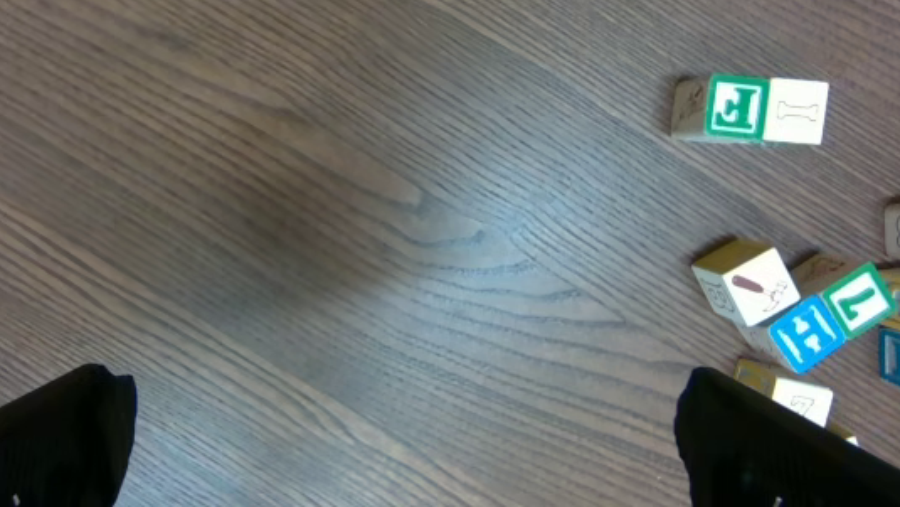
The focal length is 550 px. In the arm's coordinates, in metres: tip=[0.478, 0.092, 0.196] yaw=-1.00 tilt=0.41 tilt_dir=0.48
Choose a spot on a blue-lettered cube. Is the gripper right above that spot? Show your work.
Blue-lettered cube: at (897, 347)
Spot straight below the gripper: (368, 251)
Error right in the image ≈ 0.282 m
Error up in the image ≈ -0.046 m
Image right, in the arm's axes = (cos(yaw), sin(yaw)) = (cos(-1.00), sin(-1.00)) = (0.540, -0.841)
Image up, in the arm's axes = (-sin(yaw), cos(yaw)) = (0.841, 0.540)
Move = error right * image right + error up * image up = 0.282 * (0.540, -0.841) + (-0.046) * (0.841, 0.540) = (0.114, -0.262) m
New position = tip + move = (0.478, 0.092) + (0.114, -0.262) = (0.592, -0.170) m
Length of the move = sqrt(0.114^2 + (-0.262)^2) = 0.286 m
Lined up (within 0.02 m)? 0.286 >= 0.02, so no
